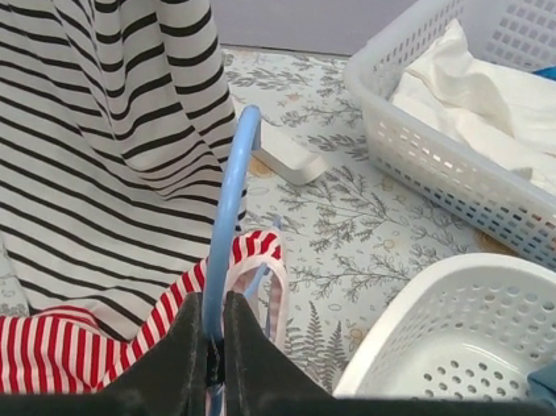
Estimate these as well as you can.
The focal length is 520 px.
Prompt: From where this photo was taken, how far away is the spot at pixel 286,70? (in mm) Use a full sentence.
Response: The depth of the spot at pixel 286,70 is 604 millimetres.

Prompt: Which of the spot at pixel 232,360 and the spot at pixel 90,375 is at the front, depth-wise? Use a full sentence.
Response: Of the spot at pixel 232,360 and the spot at pixel 90,375, the one in front from the camera's view is the spot at pixel 232,360.

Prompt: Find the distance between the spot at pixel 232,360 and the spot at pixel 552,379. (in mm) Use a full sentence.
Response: In the real scene, the spot at pixel 232,360 and the spot at pixel 552,379 are separated by 339 millimetres, point to point.

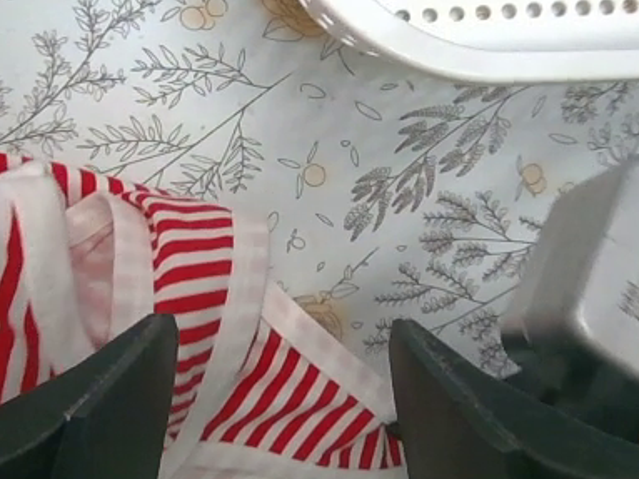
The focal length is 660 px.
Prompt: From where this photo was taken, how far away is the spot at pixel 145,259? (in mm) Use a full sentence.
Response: The depth of the spot at pixel 145,259 is 197 millimetres.

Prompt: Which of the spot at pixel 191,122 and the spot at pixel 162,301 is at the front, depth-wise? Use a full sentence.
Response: Of the spot at pixel 191,122 and the spot at pixel 162,301, the one in front from the camera's view is the spot at pixel 162,301.

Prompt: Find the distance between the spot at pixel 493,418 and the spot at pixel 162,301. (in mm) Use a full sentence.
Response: In the real scene, the spot at pixel 493,418 and the spot at pixel 162,301 are separated by 128 millimetres, point to point.

